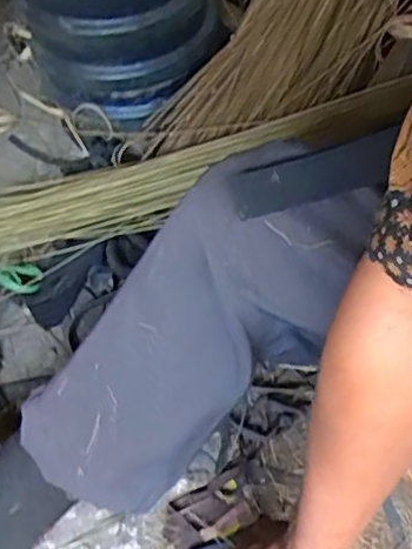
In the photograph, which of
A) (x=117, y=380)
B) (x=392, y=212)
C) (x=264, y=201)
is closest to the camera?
(x=392, y=212)

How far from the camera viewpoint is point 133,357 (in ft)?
1.728

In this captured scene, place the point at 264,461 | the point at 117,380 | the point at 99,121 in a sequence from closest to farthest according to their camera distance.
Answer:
the point at 117,380, the point at 264,461, the point at 99,121

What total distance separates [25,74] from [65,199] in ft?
0.987

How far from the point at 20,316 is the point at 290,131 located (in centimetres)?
38.9

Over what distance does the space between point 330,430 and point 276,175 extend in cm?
18.2

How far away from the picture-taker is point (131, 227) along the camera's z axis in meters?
0.793

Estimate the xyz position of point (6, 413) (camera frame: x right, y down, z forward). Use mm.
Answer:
(-213, 151, 729)

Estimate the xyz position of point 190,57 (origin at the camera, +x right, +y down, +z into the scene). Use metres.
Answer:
(-0.019, -0.294, 0.920)

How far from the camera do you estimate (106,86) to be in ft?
2.936

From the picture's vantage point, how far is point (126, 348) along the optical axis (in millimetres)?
527

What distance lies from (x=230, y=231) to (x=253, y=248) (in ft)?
0.069

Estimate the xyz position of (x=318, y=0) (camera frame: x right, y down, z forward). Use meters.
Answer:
(0.148, -0.357, 0.870)

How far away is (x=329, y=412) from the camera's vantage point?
404 mm

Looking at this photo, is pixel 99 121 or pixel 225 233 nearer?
pixel 225 233

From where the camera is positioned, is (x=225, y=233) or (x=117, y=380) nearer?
(x=225, y=233)

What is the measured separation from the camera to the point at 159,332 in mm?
516

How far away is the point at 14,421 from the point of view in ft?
2.384

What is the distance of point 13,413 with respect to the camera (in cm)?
73.0

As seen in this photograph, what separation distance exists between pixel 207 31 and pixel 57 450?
0.632m

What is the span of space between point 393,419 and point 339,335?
0.064 m

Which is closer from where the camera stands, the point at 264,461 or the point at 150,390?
the point at 150,390

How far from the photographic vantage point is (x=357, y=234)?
46.2cm
